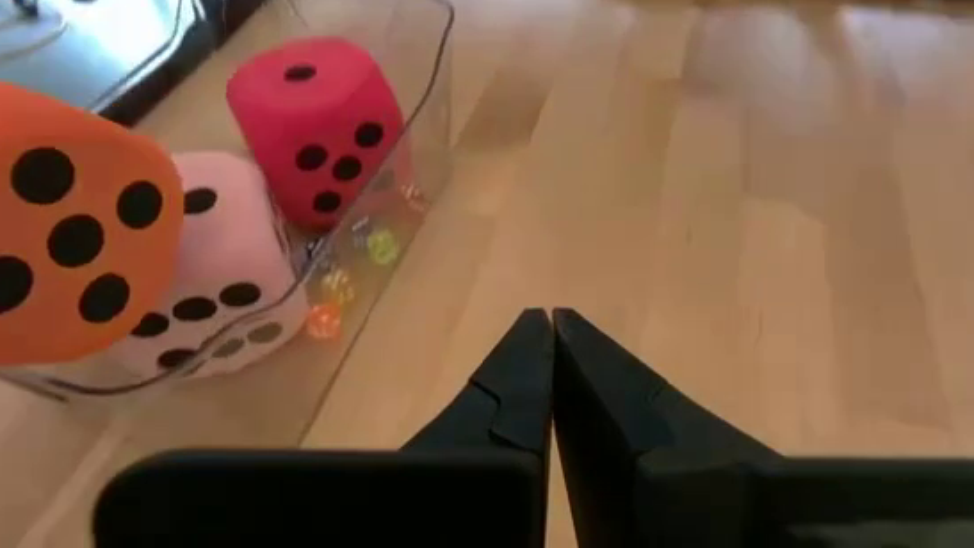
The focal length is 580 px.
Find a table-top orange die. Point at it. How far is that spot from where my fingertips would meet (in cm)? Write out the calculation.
Where the fingertips would meet: pixel (541, 334), depth ~ 11.0 cm
Table-top orange die: pixel (77, 173), depth ~ 18.1 cm
Ahead = object depth - fingertip depth = 18.1 - 11.0 = 7.1 cm
Right of the fingertips ~ -14.0 cm
Down from the fingertips ~ -3.8 cm
Distance = sqrt(ahead**2 + right**2 + down**2) = sqrt(7.1**2 + (-14.0)**2 + (-3.8)**2) = 16.2 cm
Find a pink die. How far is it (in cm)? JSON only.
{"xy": [314, 105], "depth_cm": 29.8}
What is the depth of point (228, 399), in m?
0.299
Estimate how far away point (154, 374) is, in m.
0.266
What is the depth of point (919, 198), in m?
0.379
